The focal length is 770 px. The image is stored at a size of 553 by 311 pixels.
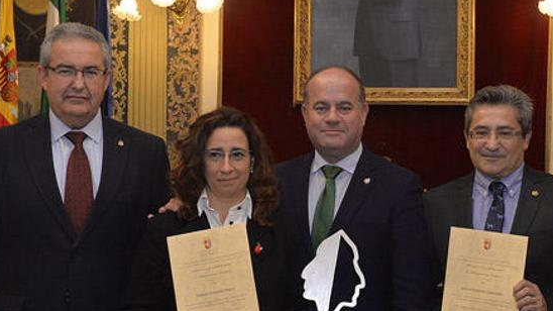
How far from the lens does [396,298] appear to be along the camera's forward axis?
2.26 meters

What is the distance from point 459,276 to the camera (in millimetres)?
2185

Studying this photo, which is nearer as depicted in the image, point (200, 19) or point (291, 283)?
point (291, 283)

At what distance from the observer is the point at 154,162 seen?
2.58 metres

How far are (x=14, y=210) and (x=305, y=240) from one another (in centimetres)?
88

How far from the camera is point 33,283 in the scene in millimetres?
2366

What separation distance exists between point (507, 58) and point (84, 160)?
4575 millimetres

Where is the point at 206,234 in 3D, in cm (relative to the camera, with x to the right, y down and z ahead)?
(-19, 21, 210)

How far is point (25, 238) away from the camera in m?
2.38

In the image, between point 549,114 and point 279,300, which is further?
point 549,114

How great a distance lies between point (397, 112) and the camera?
6357 millimetres

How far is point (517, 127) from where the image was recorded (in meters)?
2.28

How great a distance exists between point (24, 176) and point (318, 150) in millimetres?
901

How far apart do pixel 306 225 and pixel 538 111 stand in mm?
4374

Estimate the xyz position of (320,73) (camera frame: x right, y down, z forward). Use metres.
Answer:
(0.14, -0.26, 2.47)

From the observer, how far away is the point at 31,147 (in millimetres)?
2455

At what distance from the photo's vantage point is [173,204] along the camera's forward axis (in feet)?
7.29

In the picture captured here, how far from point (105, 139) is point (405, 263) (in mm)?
1036

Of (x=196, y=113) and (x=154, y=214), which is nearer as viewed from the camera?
(x=154, y=214)

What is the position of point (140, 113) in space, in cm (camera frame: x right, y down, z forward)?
(-112, -35, 651)

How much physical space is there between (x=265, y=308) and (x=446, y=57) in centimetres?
451
